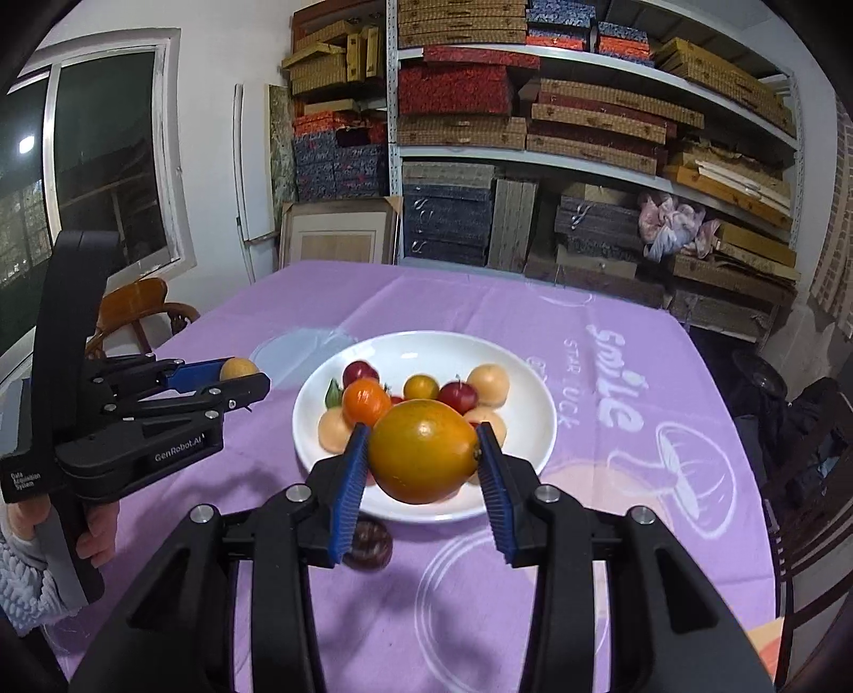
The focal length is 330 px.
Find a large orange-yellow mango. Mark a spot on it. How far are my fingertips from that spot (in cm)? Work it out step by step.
Where the fingertips would meet: pixel (423, 441), depth ≈ 12.9 cm
Large orange-yellow mango: pixel (424, 453), depth ≈ 10.1 cm
Forward = object depth - fingertip depth = 10.1 - 12.9 = -2.8 cm
Right of the fingertips ≈ 0.0 cm
Down from the fingertips ≈ -0.4 cm
Straight-line distance = √(forward² + right² + down²) = √((-2.8)² + 0.0² + (-0.4)²) = 2.8 cm
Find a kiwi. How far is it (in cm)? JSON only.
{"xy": [239, 368], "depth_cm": 19.0}
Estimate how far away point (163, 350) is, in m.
0.462
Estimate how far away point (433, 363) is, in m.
0.403
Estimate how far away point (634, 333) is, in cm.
49.2
